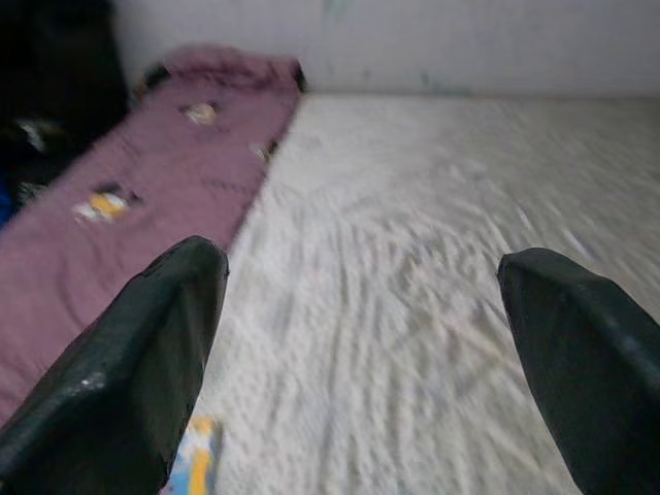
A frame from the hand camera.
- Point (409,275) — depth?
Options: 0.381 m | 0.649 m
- 0.649 m
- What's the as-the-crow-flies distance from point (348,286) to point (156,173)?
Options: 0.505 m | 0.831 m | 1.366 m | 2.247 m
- 0.505 m
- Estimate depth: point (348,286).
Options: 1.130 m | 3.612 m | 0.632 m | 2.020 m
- 0.632 m
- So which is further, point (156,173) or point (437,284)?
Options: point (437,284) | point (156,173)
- point (156,173)
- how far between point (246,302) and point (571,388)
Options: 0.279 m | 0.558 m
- 0.558 m
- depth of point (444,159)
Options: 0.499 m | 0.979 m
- 0.979 m
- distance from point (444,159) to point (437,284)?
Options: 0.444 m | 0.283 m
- 0.444 m
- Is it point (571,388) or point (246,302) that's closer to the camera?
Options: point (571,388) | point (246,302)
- point (571,388)
